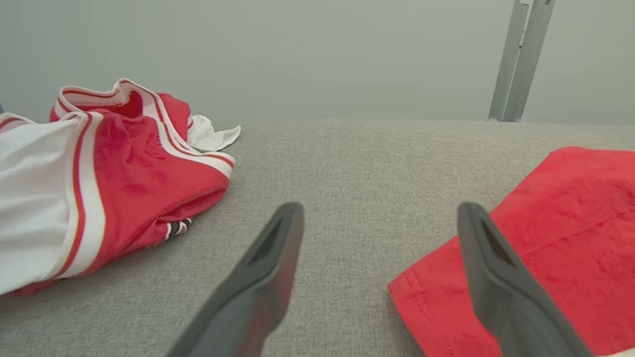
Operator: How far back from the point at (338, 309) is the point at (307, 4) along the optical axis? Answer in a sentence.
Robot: Behind the point at (338, 309), at a greater camera distance, sits the point at (307, 4), by 0.471 m.
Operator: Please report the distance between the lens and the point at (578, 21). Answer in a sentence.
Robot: Along the camera's viewing axis, the point at (578, 21) is 0.678 m out.
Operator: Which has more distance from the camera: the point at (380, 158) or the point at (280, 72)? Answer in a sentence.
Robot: Of the point at (280, 72) and the point at (380, 158), the one sitting further away is the point at (280, 72).
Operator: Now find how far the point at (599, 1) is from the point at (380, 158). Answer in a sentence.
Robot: The point at (599, 1) lies at a distance from the point at (380, 158) of about 0.624 m.
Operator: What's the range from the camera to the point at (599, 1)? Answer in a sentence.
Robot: Judging by eye, the point at (599, 1) is 0.655 m from the camera.
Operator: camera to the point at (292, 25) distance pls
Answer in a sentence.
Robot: The range from the camera to the point at (292, 25) is 0.712 m.
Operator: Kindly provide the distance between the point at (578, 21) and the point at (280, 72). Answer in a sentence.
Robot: The vector from the point at (578, 21) to the point at (280, 72) has a length of 0.573 m.
